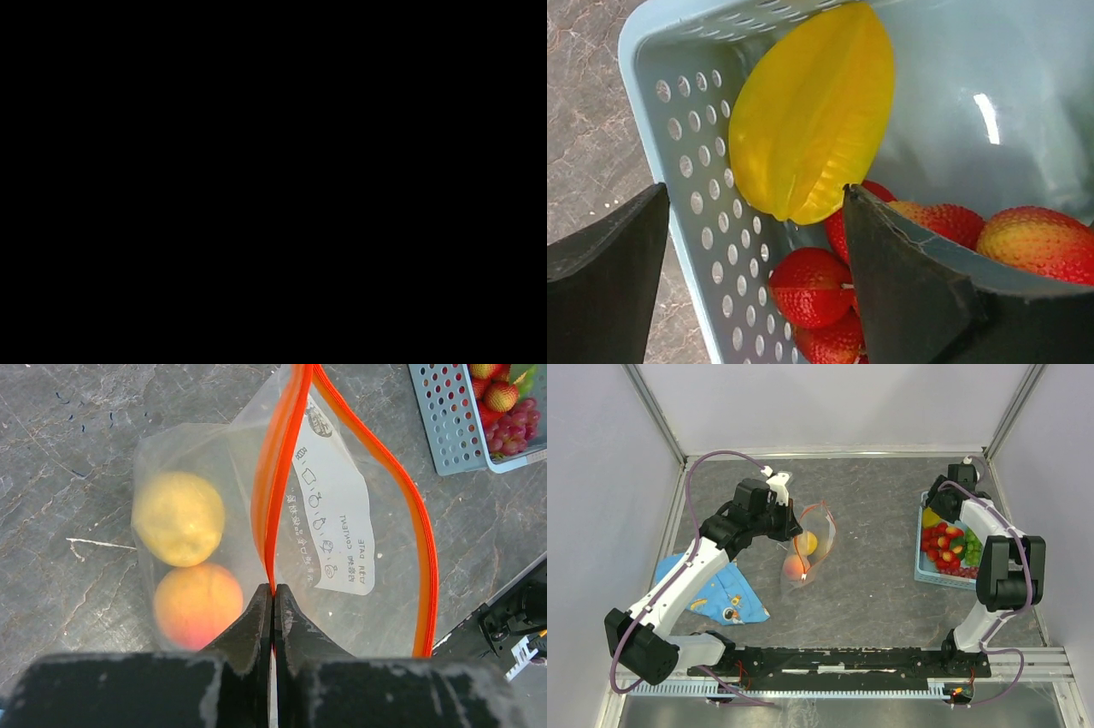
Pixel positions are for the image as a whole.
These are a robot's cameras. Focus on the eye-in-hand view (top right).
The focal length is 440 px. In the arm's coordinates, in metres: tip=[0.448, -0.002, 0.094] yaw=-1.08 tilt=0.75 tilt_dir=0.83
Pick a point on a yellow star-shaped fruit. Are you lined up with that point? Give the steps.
Yellow star-shaped fruit: pixel (813, 126)
Spot straight below the gripper: (775, 169)
Error right in the image ~ 0.016 m
Error up in the image ~ 0.019 m
Image right, in the arm's axes = (cos(yaw), sin(yaw)) = (cos(-1.08), sin(-1.08)) = (0.471, -0.882)
Image up, in the arm's axes = (-sin(yaw), cos(yaw)) = (0.882, 0.471)
Move = error right * image right + error up * image up = 0.016 * (0.471, -0.882) + 0.019 * (0.882, 0.471) = (0.024, -0.005) m
Goal = tip + move = (0.448, -0.002) + (0.024, -0.005) = (0.472, -0.007) m
Length of the move = sqrt(0.024**2 + (-0.005)**2) = 0.025 m
Lined up (within 0.02 m)? 0.025 >= 0.02, so no
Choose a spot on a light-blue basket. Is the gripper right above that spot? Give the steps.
Light-blue basket: pixel (659, 39)
Spot straight below the gripper: (775, 169)
Error right in the image ~ -0.034 m
Error up in the image ~ 0.050 m
Image right, in the arm's axes = (cos(yaw), sin(yaw)) = (cos(-1.08), sin(-1.08)) = (0.471, -0.882)
Image up, in the arm's axes = (-sin(yaw), cos(yaw)) = (0.882, 0.471)
Move = error right * image right + error up * image up = -0.034 * (0.471, -0.882) + 0.050 * (0.882, 0.471) = (0.028, 0.054) m
Goal = tip + move = (0.448, -0.002) + (0.028, 0.054) = (0.476, 0.052) m
Length of the move = sqrt(0.028**2 + 0.054**2) = 0.061 m
Lined up (within 0.02 m)? 0.061 >= 0.02, so no
